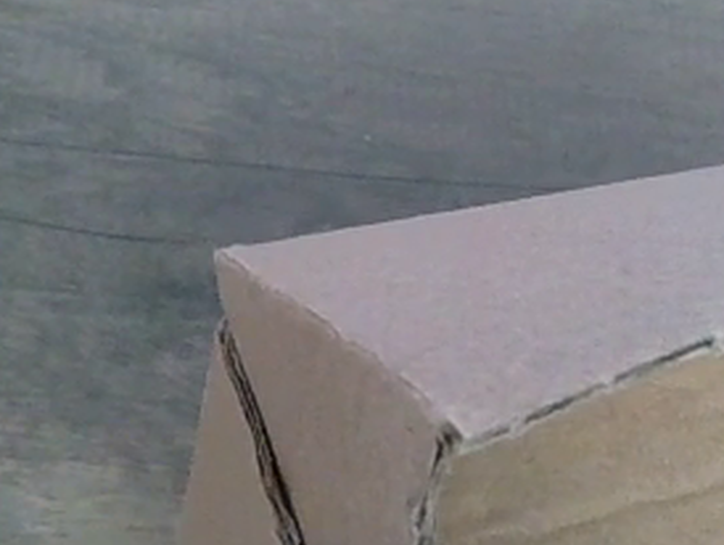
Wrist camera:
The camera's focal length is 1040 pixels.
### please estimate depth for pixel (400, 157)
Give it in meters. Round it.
The camera is 0.37 meters from pixel (400, 157).

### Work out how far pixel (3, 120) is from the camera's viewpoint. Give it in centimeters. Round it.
About 35 centimeters from the camera.

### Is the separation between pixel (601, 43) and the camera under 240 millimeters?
No.

